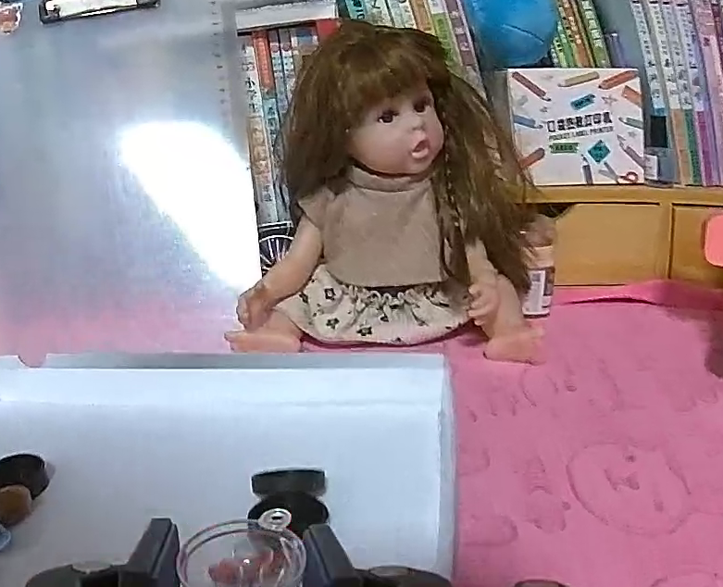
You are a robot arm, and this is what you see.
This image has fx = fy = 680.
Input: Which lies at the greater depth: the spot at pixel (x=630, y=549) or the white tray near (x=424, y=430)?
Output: The white tray near (x=424, y=430), by depth.
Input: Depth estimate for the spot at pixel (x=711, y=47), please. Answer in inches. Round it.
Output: About 21 in.
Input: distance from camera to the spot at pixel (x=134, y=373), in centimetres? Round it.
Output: Roughly 40 cm from the viewpoint.
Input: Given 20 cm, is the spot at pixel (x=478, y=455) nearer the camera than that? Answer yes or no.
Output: no
